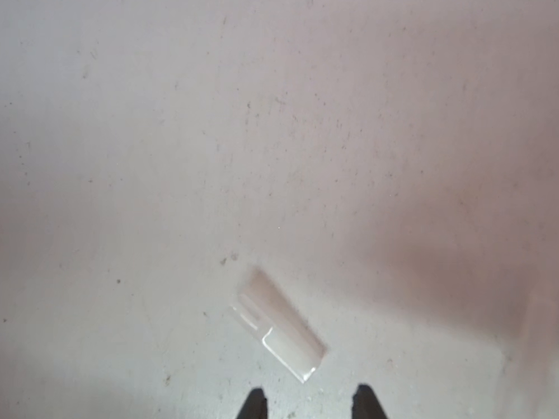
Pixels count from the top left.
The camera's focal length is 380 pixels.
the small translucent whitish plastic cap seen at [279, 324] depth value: 15.7 centimeters
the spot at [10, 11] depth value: 21.0 centimeters
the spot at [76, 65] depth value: 19.5 centimeters
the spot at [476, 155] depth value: 13.2 centimeters
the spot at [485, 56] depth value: 13.1 centimeters
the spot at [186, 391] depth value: 17.2 centimeters
